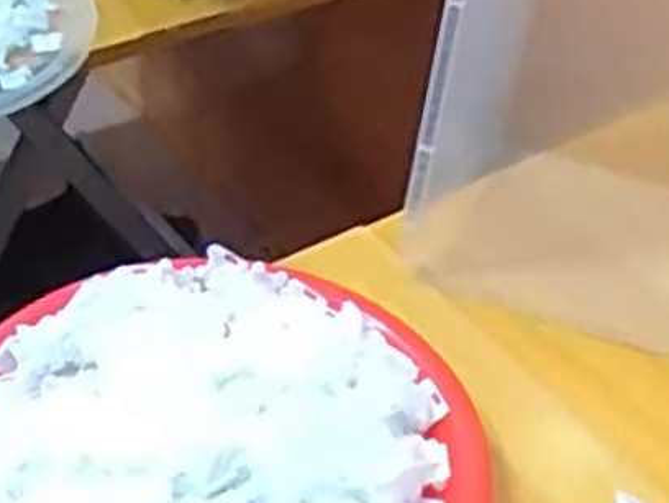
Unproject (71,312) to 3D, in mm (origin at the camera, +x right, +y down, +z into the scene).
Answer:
(-119, 27, 513)

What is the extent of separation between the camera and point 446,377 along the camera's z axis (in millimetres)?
518

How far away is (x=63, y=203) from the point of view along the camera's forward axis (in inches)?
47.92

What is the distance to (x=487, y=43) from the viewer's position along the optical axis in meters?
0.582

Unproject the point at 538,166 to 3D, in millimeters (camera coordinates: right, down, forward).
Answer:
(121, -51, 674)

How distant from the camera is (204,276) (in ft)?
1.793

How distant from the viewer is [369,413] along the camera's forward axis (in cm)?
48.6

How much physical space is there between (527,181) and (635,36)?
0.344 feet

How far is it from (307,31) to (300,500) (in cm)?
127.3

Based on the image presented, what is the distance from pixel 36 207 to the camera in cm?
121.1

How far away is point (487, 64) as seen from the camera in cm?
59.4

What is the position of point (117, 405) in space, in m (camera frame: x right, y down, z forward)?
(-0.093, 0.066, 0.490)

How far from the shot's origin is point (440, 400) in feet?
1.664

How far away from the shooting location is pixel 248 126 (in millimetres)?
1796

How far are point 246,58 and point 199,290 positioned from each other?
1156 millimetres

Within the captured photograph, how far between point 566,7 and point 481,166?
0.350 feet

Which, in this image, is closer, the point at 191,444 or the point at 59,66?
the point at 191,444

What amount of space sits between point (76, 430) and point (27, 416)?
0.080 feet

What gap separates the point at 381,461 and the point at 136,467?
0.326 feet
